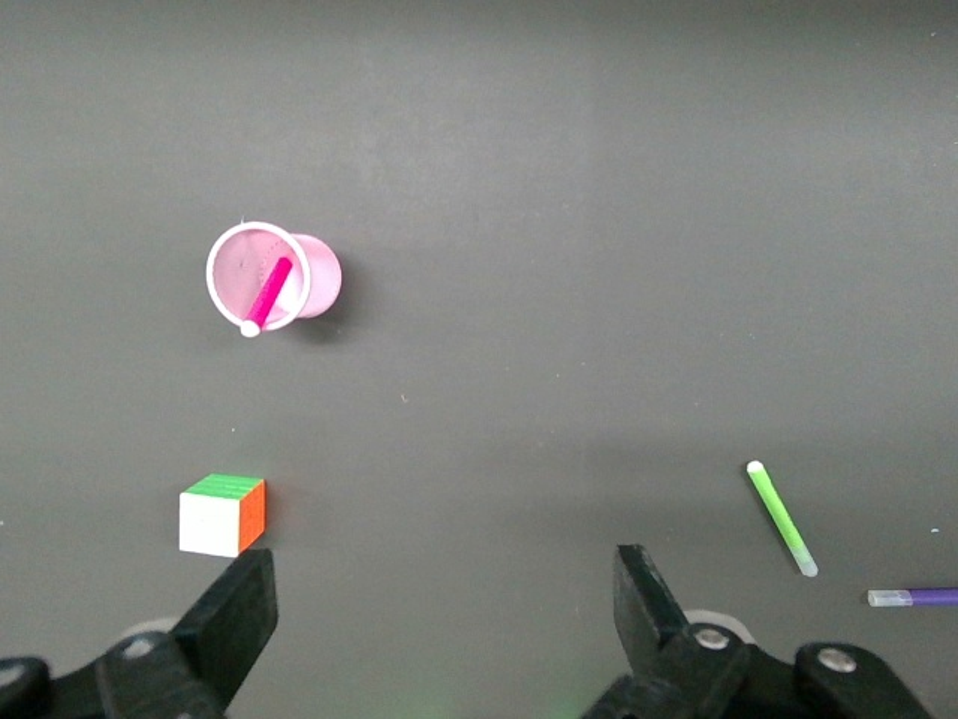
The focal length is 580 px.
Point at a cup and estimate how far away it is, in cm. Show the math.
Position in the image: (247, 250)
Edge pixels: (207, 276), (340, 276)
Size in the image = 340 - 207 = 133 px
Real size ≈ 12.1 cm
Distance from the camera = focal length * real size / size in the image = 580 * 12.1 / 133 = 52.8 cm
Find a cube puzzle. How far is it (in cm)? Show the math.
Position in the image: (225, 508)
Edge pixels: (181, 513), (264, 517)
Size in the image = sqrt((264 - 181)^2 + (517 - 513)^2) = 83 px
Real size ≈ 8.0 cm
Distance from the camera = focal length * real size / size in the image = 580 * 8.0 / 83 = 55.9 cm
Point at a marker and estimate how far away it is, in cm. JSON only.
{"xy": [756, 471], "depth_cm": 57.1}
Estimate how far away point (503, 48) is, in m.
0.533
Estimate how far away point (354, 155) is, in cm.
55.7
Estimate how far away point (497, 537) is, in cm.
60.8
